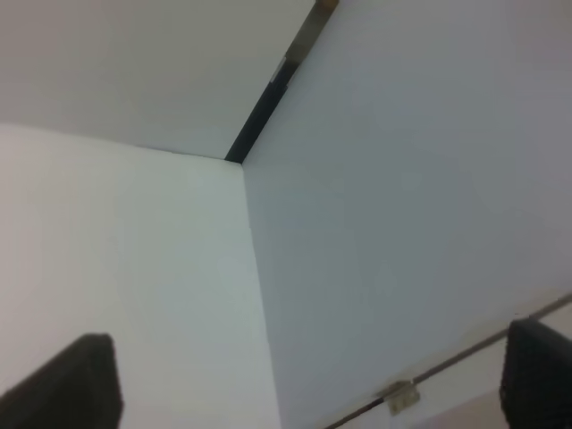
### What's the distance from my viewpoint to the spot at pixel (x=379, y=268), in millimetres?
496 mm

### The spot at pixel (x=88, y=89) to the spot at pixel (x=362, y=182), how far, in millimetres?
341 mm

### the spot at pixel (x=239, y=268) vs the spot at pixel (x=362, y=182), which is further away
the spot at pixel (x=239, y=268)

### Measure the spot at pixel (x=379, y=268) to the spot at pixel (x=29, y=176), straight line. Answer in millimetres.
422 mm

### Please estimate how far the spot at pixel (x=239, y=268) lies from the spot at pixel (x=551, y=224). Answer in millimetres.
409 mm

